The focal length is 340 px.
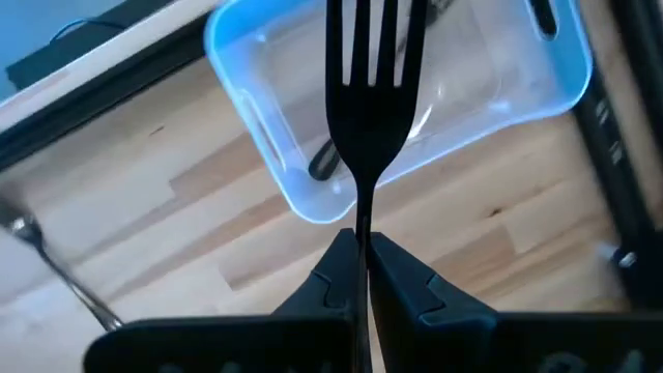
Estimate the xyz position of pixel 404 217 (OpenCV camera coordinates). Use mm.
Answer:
(58, 26, 291)

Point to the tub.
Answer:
(415, 114)

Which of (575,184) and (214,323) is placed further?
(575,184)

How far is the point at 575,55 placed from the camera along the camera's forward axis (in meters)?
0.254

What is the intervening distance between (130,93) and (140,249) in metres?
0.134

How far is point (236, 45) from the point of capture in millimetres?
260

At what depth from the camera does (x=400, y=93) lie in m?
0.103

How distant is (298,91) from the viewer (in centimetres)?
27.0

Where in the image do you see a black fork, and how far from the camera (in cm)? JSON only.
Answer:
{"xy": [370, 122], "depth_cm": 10.3}

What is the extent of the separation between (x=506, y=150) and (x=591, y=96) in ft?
0.242

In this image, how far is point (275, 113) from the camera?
0.897ft

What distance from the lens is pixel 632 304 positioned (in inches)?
11.87

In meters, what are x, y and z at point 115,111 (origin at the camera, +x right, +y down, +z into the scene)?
(-0.183, -0.062, 0.274)

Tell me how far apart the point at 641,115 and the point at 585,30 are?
0.273 feet

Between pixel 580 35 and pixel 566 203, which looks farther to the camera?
pixel 566 203

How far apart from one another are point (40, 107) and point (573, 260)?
1.543 ft

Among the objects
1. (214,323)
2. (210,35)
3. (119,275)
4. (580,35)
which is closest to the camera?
(214,323)

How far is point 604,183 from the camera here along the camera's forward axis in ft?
0.929

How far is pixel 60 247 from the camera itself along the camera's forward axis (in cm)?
29.5
